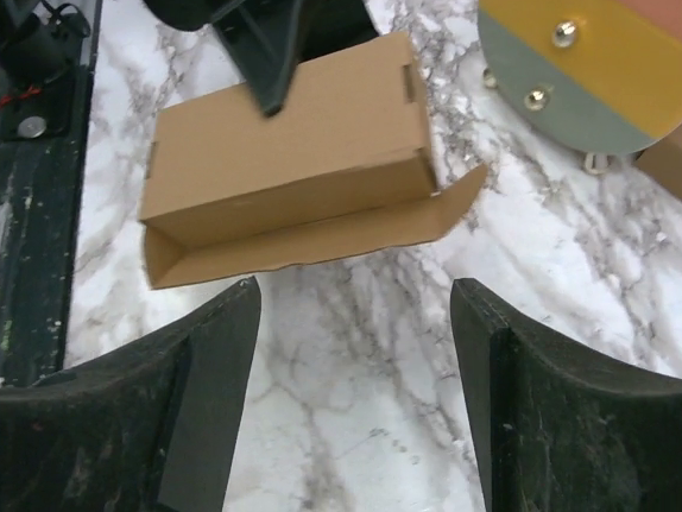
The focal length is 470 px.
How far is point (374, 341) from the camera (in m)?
0.40
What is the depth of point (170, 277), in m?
0.29
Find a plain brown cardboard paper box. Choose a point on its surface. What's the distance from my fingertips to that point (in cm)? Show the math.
Where the fingertips would meet: pixel (355, 286), depth: about 14.9 cm
Plain brown cardboard paper box: pixel (328, 179), depth: about 25.8 cm
Ahead = object depth - fingertip depth = 25.8 - 14.9 = 10.9 cm
Right of the fingertips: about -2.0 cm
Down from the fingertips: about -4.5 cm
Straight-line distance = sqrt(ahead^2 + right^2 + down^2) = sqrt(10.9^2 + (-2.0)^2 + (-4.5)^2) = 12.0 cm
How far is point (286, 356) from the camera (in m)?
0.40
